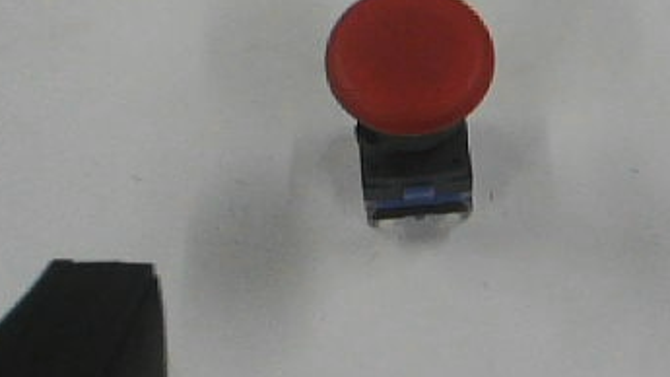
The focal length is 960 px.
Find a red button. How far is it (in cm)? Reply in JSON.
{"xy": [408, 55], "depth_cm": 20.8}
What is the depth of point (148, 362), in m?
0.106
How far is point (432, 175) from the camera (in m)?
0.240
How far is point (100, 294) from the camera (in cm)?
10.2
